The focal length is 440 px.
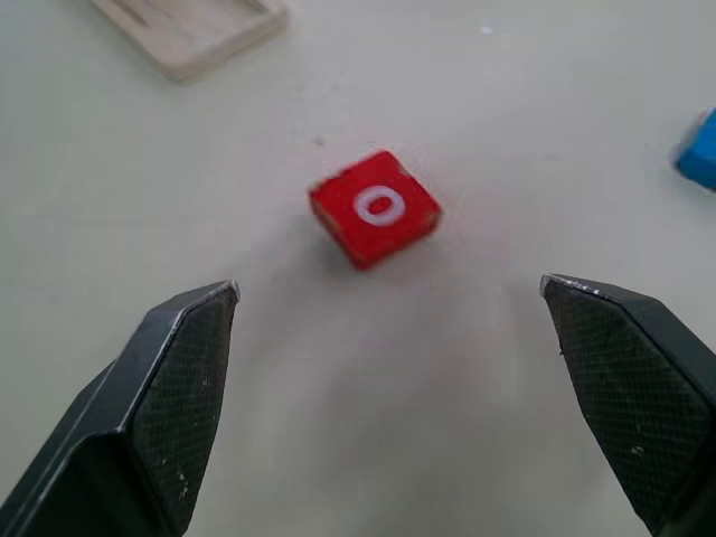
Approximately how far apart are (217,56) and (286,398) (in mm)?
141

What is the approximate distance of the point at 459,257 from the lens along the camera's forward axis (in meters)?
0.13

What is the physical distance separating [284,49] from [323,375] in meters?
0.14

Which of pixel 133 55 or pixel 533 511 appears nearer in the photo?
pixel 533 511

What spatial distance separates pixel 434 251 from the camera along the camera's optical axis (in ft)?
0.43

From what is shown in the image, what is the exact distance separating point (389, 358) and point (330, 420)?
22mm

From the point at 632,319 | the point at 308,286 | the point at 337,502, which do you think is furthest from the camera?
the point at 308,286

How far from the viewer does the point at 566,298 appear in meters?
0.09

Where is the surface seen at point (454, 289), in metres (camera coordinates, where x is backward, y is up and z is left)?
(-0.124, -0.006, -0.029)

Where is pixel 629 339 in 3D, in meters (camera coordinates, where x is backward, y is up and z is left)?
(-0.071, -0.012, -0.045)

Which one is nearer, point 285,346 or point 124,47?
point 285,346

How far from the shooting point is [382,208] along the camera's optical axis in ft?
0.42

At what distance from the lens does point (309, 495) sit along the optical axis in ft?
0.32

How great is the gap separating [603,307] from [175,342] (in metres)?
0.07

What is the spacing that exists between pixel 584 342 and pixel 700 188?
0.10 metres

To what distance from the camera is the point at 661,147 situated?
0.487 feet

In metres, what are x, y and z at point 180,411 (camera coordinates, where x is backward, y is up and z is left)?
(-0.069, -0.023, 0.027)

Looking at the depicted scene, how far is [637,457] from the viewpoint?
6.9 cm

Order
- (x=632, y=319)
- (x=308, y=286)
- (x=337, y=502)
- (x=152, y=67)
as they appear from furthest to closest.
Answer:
(x=152, y=67) > (x=308, y=286) > (x=337, y=502) > (x=632, y=319)

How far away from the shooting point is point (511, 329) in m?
0.11

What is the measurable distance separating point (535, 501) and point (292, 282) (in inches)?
3.11

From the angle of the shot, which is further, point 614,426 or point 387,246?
point 387,246

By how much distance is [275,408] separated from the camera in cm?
10.6
